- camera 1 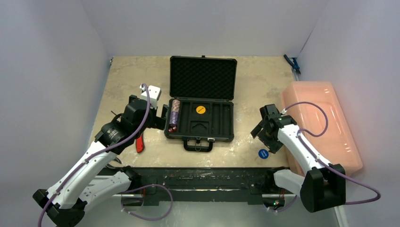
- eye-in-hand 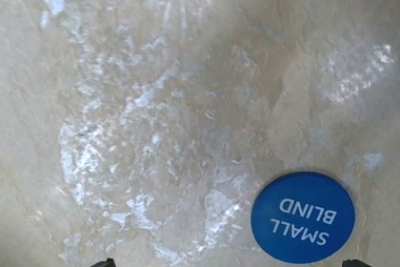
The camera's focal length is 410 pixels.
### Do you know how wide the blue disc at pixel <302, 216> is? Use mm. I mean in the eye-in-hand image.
49

